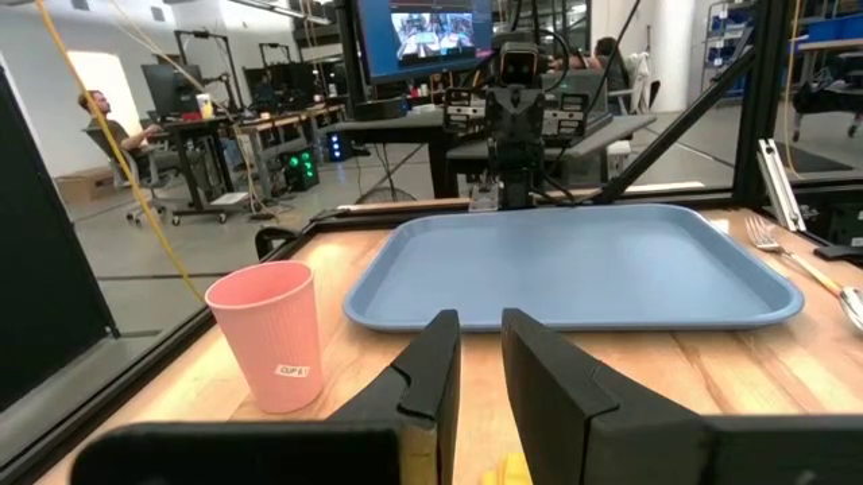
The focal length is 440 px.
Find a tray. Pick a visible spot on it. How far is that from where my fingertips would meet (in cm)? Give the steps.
Where the fingertips would meet: at (475, 324), depth ≈ 11.0 cm
Tray: at (603, 268), depth ≈ 53.7 cm
Ahead = object depth - fingertip depth = 53.7 - 11.0 = 42.7 cm
Right of the fingertips ≈ 19.7 cm
Down from the fingertips ≈ 0.6 cm
Distance = sqrt(ahead^2 + right^2 + down^2) = sqrt(42.7^2 + 19.7^2 + 0.6^2) = 47.0 cm
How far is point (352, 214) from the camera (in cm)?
87.2
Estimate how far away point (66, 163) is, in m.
4.512
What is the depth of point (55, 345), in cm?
211.1
